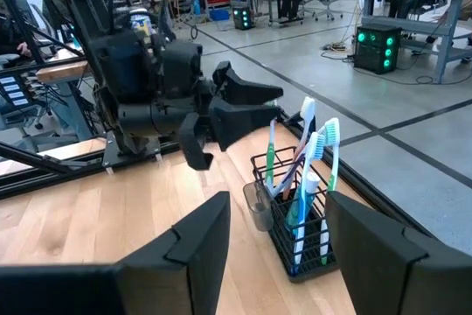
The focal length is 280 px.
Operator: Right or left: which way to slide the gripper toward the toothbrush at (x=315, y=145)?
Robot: Going by the photo, right.
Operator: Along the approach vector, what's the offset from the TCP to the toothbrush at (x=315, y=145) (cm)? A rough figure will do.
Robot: About 20 cm along the axis.
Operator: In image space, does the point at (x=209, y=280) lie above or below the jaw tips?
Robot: In the frame, the point at (x=209, y=280) is below the jaw tips.
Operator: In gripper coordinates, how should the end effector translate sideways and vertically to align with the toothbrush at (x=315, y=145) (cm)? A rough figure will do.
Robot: The gripper should go 5 cm to the right and 4 cm down.
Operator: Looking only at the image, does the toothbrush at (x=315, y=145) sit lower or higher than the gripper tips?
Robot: In the image, the toothbrush at (x=315, y=145) appears higher than the gripper tips.
